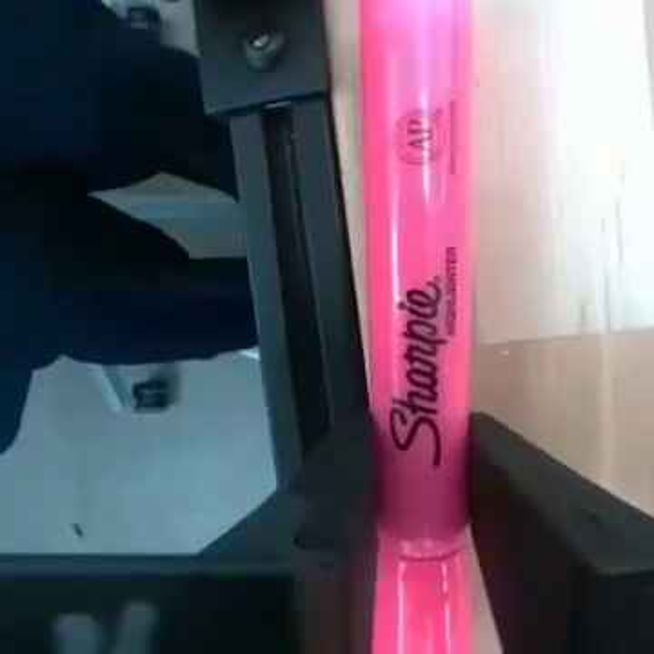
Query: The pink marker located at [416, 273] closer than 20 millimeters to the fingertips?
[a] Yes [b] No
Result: [b] No
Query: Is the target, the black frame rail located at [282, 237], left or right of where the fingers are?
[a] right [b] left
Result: [b] left
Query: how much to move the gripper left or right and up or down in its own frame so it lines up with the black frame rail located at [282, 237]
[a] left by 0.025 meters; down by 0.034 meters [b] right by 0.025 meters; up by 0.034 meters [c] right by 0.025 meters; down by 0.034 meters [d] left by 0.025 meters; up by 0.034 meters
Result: [d] left by 0.025 meters; up by 0.034 meters
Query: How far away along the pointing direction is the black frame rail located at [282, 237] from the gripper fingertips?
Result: 0.008 meters.
